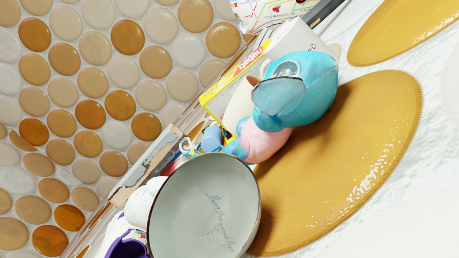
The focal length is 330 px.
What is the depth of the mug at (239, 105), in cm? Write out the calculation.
Edge pixels: (256, 76), (229, 132)
Real size across the view ≈ 12.0 cm
Size in the image = sqrt((256 - 229)^2 + (132 - 76)^2) = 62 px
Depth = focal length * real size / size in the image = 330 * 12.0 / 62 = 63.9 cm
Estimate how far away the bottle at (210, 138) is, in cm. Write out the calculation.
Edge pixels: (209, 126), (209, 151)
Real size across the view ≈ 6.4 cm
Size in the image = 151 - 126 = 25 px
Depth = focal length * real size / size in the image = 330 * 6.4 / 25 = 84.5 cm
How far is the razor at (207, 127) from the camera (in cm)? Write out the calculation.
Edge pixels: (201, 131), (215, 123)
Real size across the view ≈ 4.8 cm
Size in the image = sqrt((215 - 201)^2 + (131 - 123)^2) = 16 px
Depth = focal length * real size / size in the image = 330 * 4.8 / 16 = 99.0 cm
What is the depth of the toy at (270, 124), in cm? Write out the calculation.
Edge pixels: (319, 51), (248, 164)
Real size across the view ≈ 18.1 cm
Size in the image = sqrt((319 - 248)^2 + (164 - 51)^2) = 133 px
Depth = focal length * real size / size in the image = 330 * 18.1 / 133 = 44.9 cm
